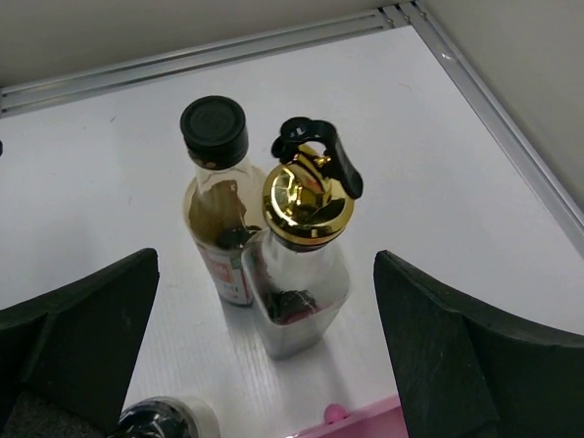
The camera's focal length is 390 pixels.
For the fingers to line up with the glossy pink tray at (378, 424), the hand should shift 9cm to the right.
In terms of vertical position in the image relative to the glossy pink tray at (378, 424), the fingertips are further up.
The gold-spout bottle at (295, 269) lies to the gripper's right.
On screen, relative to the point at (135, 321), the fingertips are higher.
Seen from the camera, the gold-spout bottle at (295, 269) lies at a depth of 19cm.
